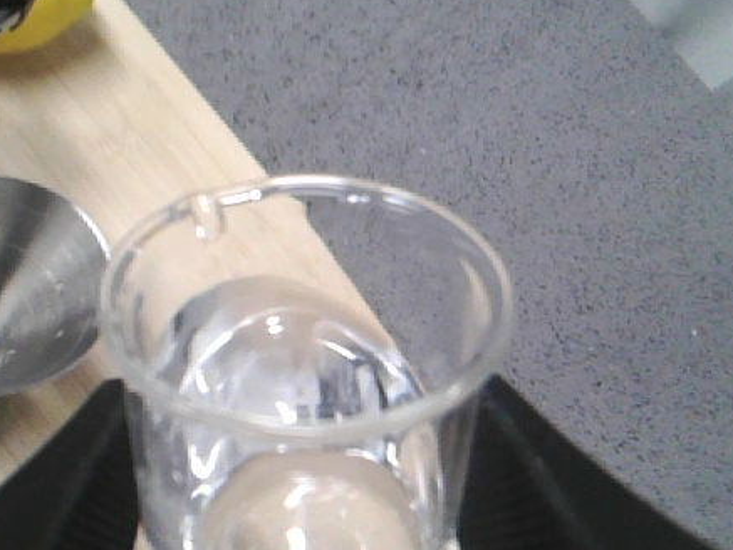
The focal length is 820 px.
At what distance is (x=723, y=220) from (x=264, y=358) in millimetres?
424

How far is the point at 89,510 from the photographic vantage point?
8.7 centimetres

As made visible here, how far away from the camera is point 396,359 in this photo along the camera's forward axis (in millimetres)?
168

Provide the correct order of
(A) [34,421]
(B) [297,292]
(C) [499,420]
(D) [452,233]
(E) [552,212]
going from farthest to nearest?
1. (E) [552,212]
2. (A) [34,421]
3. (D) [452,233]
4. (B) [297,292]
5. (C) [499,420]

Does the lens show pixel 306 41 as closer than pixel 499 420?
No

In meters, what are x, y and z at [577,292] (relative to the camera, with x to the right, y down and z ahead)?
(0.107, 0.008, 0.431)

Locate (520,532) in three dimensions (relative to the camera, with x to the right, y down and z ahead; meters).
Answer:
(0.017, 0.028, 0.094)

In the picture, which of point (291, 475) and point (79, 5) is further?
point (79, 5)

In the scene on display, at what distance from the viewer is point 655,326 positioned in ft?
1.468

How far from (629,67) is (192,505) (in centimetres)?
46.9

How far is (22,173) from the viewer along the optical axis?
0.970 ft

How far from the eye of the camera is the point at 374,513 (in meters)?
0.130

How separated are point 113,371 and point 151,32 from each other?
165mm

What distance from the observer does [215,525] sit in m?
0.126

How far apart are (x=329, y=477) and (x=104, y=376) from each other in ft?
0.585

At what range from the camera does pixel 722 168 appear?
524mm

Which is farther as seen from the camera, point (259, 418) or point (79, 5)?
point (79, 5)

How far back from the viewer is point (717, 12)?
0.537 m

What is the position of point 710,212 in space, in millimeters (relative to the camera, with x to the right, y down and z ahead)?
(202, -38, 503)

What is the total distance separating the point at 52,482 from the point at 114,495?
1.2 cm

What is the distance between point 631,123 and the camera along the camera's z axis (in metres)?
0.501

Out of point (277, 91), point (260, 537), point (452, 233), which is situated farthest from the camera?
point (277, 91)

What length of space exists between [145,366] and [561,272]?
0.328 meters
